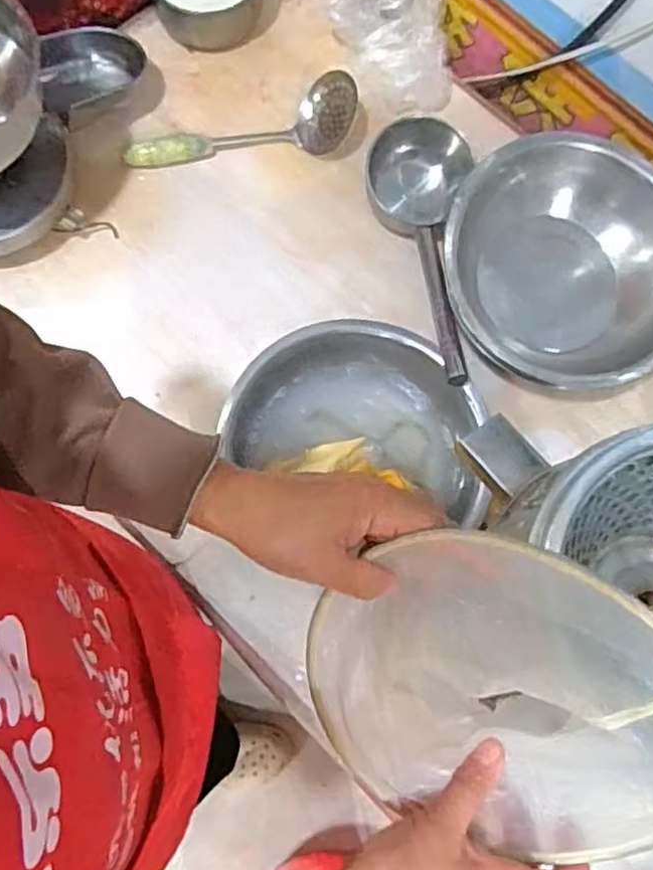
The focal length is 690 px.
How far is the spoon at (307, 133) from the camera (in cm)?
97.1
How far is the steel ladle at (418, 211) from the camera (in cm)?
91.6
